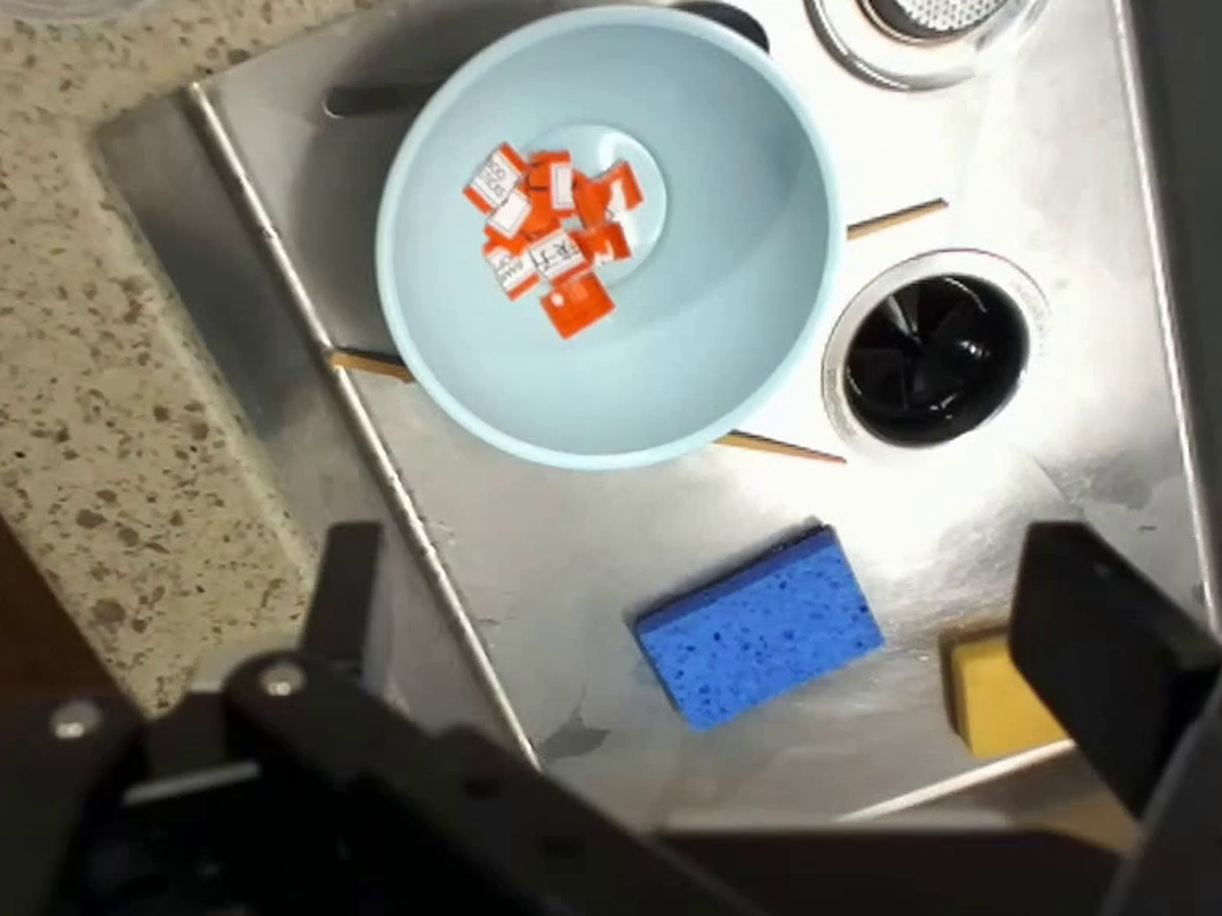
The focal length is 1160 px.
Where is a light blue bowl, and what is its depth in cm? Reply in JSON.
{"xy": [723, 249], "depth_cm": 50.1}
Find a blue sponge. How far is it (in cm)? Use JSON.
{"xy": [759, 625], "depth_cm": 61.1}
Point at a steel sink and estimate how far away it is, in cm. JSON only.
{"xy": [565, 747], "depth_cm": 65.0}
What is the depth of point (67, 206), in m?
0.35
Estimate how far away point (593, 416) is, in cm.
51.1
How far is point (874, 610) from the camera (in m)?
0.63
